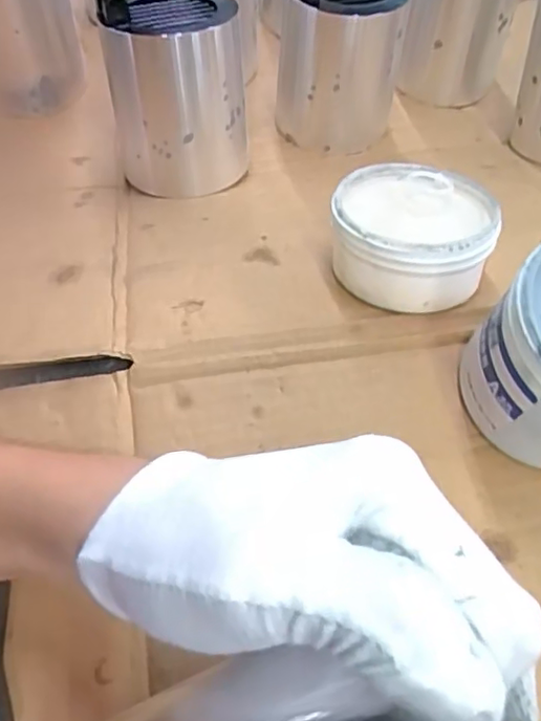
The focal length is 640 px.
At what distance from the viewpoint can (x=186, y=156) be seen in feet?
1.344

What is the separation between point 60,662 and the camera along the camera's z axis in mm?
247

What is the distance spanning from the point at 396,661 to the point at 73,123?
0.492m

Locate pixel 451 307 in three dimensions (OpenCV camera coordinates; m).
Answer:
(0.093, -0.028, 0.324)

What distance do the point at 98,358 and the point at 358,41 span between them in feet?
0.891

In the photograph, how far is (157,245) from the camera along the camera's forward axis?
37.7cm

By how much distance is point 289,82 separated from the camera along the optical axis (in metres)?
0.460

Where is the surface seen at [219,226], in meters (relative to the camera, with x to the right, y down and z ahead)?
(-0.032, -0.084, 0.392)

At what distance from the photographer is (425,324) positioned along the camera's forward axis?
12.79 inches

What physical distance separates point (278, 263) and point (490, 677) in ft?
0.835

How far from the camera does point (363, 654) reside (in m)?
0.125

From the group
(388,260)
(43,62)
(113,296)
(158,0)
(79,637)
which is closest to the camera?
(79,637)

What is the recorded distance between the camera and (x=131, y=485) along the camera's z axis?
187 mm

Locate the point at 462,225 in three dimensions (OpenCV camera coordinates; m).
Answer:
(0.095, -0.067, 0.308)

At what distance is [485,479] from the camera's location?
0.293 metres

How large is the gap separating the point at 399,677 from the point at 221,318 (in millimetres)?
220

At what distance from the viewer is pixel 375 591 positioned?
0.129 metres

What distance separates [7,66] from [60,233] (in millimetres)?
168

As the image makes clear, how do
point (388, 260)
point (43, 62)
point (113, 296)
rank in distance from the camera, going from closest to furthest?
point (388, 260) < point (113, 296) < point (43, 62)

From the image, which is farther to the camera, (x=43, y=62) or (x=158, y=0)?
(x=43, y=62)

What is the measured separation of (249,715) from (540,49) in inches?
17.28

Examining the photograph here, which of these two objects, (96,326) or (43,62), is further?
(43,62)

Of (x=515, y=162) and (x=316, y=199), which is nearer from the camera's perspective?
(x=316, y=199)
